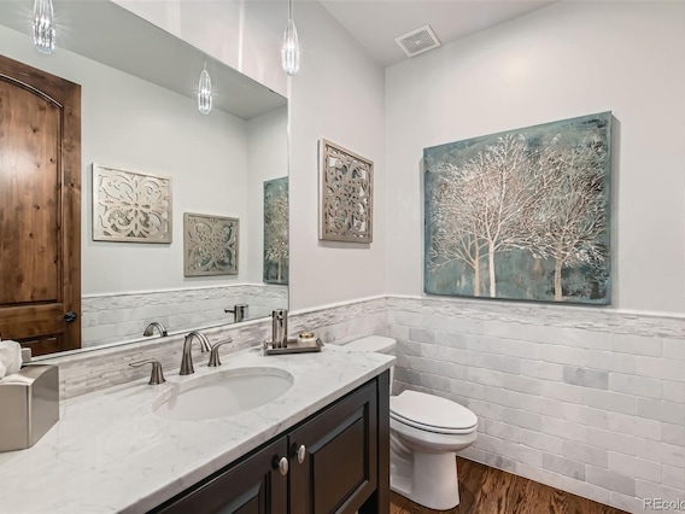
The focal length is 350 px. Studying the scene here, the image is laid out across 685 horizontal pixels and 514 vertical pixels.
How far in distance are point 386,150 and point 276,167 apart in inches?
43.7

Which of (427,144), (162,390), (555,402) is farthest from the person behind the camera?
(427,144)

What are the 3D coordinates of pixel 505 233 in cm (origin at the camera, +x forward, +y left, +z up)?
(204, -95, 14)

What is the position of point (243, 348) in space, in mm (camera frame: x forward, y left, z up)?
(1514, 440, -402)

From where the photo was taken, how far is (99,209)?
1.08 m

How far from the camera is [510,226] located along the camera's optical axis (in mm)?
2025

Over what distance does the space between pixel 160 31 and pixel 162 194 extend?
58cm

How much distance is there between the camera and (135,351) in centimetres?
115

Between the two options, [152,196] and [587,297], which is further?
[587,297]

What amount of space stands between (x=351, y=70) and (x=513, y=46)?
960 mm

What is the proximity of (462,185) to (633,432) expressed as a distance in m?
1.55

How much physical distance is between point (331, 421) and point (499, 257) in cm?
147

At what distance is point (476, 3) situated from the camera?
6.29 feet

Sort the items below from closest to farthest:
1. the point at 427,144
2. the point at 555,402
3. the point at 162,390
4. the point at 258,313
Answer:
the point at 162,390, the point at 258,313, the point at 555,402, the point at 427,144

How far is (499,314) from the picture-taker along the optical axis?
2.10 metres

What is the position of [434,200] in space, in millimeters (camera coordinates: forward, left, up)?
(2277, -604, 368)

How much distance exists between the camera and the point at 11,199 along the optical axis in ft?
2.93

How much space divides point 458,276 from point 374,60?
1596 mm

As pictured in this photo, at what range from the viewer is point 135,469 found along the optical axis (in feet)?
2.17

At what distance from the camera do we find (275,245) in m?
1.68

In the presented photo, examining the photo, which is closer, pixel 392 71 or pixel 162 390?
pixel 162 390

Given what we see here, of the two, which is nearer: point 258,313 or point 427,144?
point 258,313

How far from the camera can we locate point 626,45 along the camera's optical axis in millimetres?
1756
